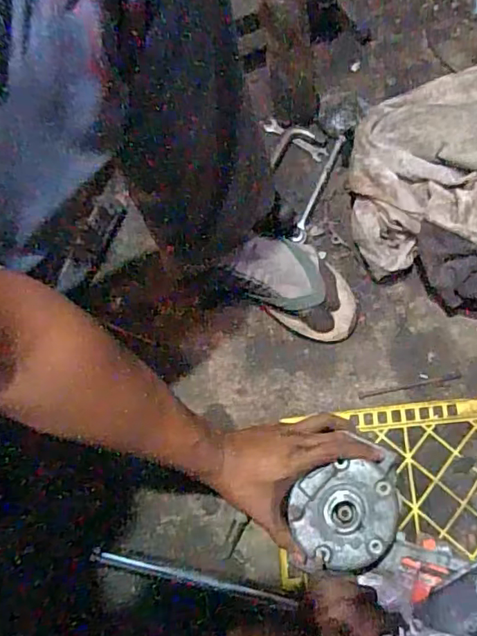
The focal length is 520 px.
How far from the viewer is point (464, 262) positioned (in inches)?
23.54

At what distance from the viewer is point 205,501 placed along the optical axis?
664 mm

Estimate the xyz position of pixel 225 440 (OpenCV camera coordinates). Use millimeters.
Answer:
(-2, 121, 527)

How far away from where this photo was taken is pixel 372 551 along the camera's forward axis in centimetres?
47.8

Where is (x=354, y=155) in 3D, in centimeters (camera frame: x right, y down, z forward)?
(16.1, -20.9, 66.3)

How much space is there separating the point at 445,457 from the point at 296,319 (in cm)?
26.1

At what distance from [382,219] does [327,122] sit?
0.710 ft

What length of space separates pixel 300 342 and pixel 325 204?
7.92 inches

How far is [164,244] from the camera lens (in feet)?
1.915

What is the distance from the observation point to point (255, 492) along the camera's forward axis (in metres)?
0.512

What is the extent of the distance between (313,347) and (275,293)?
0.314 ft

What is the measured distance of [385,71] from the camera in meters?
0.788

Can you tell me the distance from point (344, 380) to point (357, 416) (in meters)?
0.051

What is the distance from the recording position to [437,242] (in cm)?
61.5

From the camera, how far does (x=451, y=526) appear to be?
0.591m

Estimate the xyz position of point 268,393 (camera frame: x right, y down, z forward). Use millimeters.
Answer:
(52, 99, 688)

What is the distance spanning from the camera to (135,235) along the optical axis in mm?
559

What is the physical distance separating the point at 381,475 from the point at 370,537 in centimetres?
5.8
